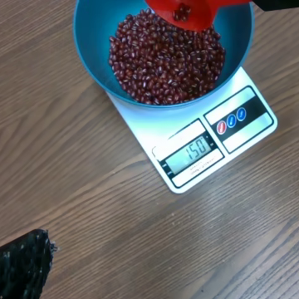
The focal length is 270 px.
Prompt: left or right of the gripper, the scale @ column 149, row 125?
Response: Left, judging by the image.

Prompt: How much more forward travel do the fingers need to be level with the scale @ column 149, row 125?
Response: The scale @ column 149, row 125: 8.8 inches.

